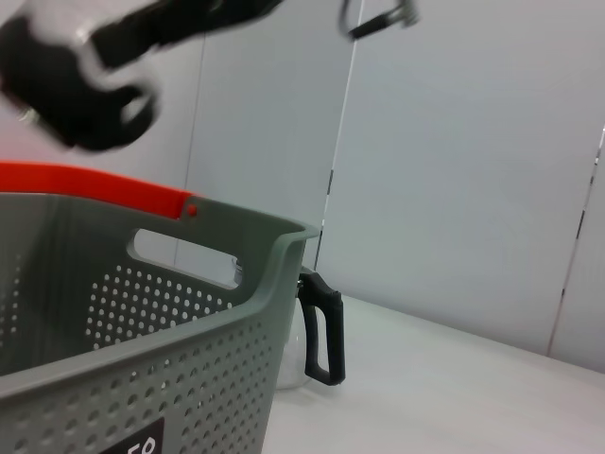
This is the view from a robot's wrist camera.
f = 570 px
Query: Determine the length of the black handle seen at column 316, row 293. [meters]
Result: My estimate is 0.108 m.
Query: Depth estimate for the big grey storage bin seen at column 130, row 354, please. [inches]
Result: Its depth is about 8.8 in.
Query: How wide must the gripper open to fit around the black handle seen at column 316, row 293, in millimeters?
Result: I'd estimate 40 mm.
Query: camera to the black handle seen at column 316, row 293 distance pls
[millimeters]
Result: That's 554 mm.
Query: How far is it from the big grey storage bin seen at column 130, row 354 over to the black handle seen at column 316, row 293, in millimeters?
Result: I get 340 mm.
